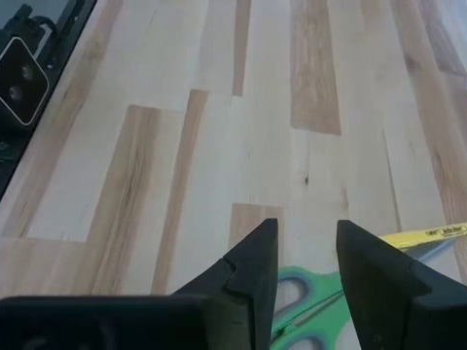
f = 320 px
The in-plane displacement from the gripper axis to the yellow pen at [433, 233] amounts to 11 cm to the right and 7 cm down.
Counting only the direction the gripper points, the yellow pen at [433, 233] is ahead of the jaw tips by 12 cm.
